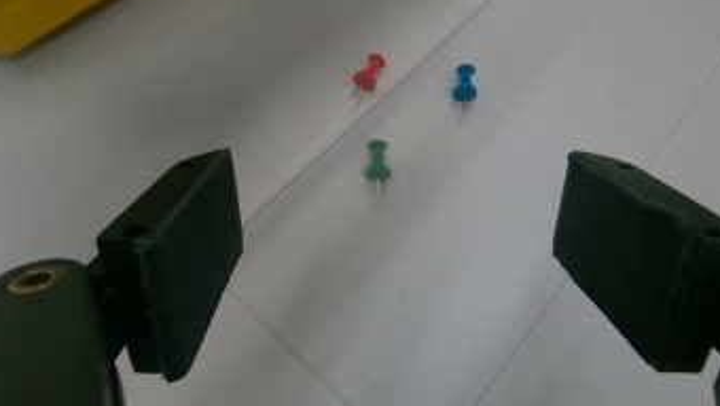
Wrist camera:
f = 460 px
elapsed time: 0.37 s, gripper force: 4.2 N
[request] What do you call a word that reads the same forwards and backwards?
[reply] A word like that is called a palindrome.
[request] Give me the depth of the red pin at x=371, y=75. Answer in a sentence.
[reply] I'd estimate 0.175 metres.
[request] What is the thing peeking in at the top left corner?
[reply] It's part of a yellow object, though too little of it shows to say what it is.
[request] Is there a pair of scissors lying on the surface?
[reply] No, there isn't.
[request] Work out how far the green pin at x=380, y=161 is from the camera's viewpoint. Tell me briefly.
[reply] 0.163 metres, roughly.
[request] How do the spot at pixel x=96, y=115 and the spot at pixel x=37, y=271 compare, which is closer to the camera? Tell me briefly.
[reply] Going with the spot at pixel x=37, y=271.
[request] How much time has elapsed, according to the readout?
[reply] The elapsed time is 0.37 s.
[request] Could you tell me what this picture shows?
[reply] Three push pins, one red, one blue and one green, lie on a pale surface in front of the two dark jaws of a gripper.
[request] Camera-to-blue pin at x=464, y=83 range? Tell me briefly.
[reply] 0.178 metres, roughly.
